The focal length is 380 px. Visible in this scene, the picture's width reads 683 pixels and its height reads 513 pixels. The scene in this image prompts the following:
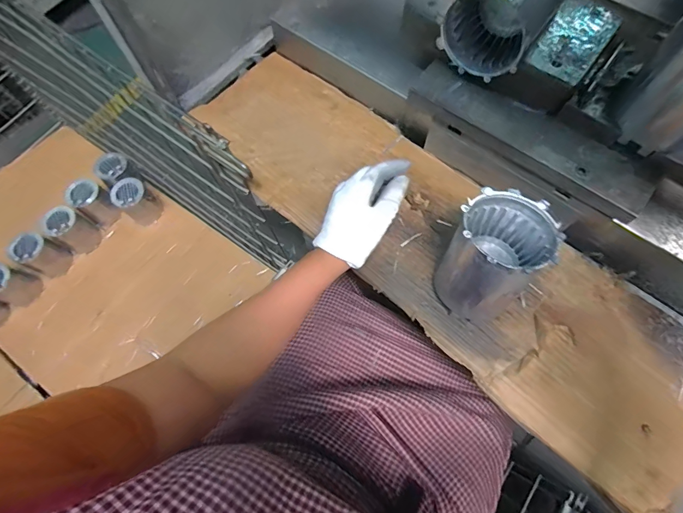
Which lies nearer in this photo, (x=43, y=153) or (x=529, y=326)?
(x=529, y=326)

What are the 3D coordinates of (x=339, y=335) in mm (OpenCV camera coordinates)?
(-4, 130, 624)

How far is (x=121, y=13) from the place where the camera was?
1.444ft

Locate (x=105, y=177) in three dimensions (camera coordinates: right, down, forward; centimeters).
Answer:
(-62.9, -21.2, 101.7)

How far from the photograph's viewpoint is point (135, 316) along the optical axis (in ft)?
3.349

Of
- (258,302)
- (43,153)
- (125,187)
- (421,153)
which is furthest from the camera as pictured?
(43,153)

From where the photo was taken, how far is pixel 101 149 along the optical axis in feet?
3.771

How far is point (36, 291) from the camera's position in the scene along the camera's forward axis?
1032mm

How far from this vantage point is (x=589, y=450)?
1.291 ft

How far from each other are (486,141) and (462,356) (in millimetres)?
252

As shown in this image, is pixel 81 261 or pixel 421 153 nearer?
pixel 421 153

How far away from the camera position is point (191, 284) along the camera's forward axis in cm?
103.7

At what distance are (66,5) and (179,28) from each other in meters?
1.700

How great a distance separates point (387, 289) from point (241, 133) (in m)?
0.310

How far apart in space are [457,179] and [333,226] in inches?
8.05

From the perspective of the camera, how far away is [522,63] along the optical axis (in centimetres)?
39.8

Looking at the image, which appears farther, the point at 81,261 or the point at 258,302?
the point at 81,261

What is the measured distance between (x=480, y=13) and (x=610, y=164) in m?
0.217

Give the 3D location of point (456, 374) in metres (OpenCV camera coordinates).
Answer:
(0.190, 0.194, 0.628)

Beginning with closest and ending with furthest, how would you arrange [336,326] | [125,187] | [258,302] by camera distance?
[258,302] → [336,326] → [125,187]

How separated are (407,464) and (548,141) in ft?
1.413

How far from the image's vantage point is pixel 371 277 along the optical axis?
0.471m

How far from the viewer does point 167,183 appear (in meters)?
1.088
